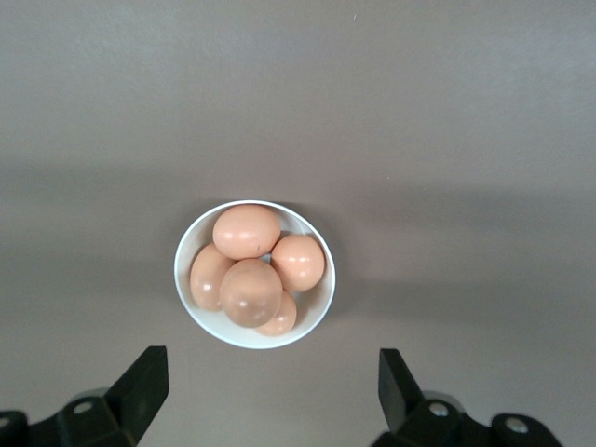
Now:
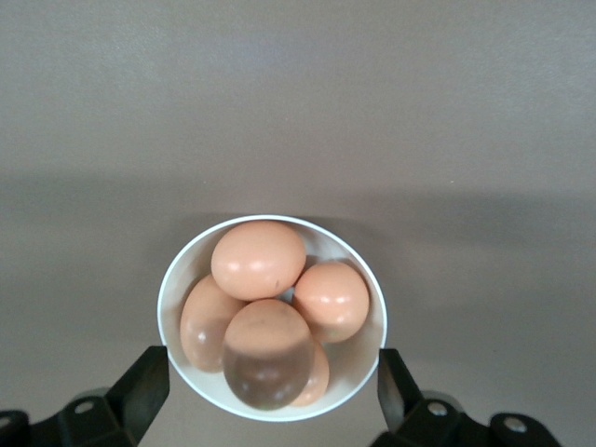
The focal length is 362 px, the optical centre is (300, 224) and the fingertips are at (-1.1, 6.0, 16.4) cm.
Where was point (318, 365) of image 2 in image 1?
[288, 307]
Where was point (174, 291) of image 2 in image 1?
[186, 254]
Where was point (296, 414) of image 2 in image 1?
[271, 342]
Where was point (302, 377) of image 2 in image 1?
[273, 308]
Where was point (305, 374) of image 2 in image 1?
[275, 307]
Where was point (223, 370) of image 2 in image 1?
[222, 308]
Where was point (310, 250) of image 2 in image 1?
[285, 226]
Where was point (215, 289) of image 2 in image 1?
[215, 252]
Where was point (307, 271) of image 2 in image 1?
[281, 240]
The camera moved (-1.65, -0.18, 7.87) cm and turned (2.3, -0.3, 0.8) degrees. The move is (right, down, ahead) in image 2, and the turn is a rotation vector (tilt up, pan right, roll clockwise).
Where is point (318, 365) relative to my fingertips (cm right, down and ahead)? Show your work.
Match in image 1: (288, 307)
Lens distortion: small
Without the rotation = (288, 307) rotated by (-2.3, 0.3, -0.8) degrees = (291, 323)
Disparity in y = 323 - 365 = -42 px
Pixels from centre = 323 - 224 = 99 px
Depth = (focal length · move down - pixels from centre · move ahead) / disparity = (362 · (-0.18) - 99 · 7.87) / (-42) = (-65.16 - 779.13) / (-42) = -844.29 / (-42) = 20.1 cm
Right of the camera = (x - centre x) · depth / focal length = (318 - 300) · 20.1 / 362 = 1.0 cm
Down from the camera = (y - centre y) · depth / focal length = (365 - 224) · 20.1 / 362 = 7.8 cm
From the fingertips = (right, down, depth) - fingertips = (1.0, 7.8, 20.1) - (-1.1, 6.0, 16.4) = (2.1, 1.8, 3.7) cm
Between the fingers? no
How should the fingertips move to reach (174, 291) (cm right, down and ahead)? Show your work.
Match in image 1: (186, 254)
Lens distortion: small
Without the rotation = (186, 254) rotated by (-2.3, 0.3, -0.8) degrees = (188, 270)
Disparity in y = 270 - 291 = -21 px
Pixels from centre = 270 - 224 = 46 px
Depth = (focal length · move down - pixels from centre · move ahead) / disparity = (362 · (-0.18) - 46 · 7.87) / (-21) = (-65.16 - 362.02) / (-21) = -427.18 / (-21) = 20.3 cm
Right of the camera = (x - centre x) · depth / focal length = (174 - 300) · 20.3 / 362 = -7.1 cm
Down from the camera = (y - centre y) · depth / focal length = (291 - 224) · 20.3 / 362 = 3.8 cm
From the fingertips = (right, down, depth) - fingertips = (-7.1, 3.8, 20.3) - (-1.1, 6.0, 16.4) = (-6.0, -2.2, 3.9) cm
Between the fingers? no
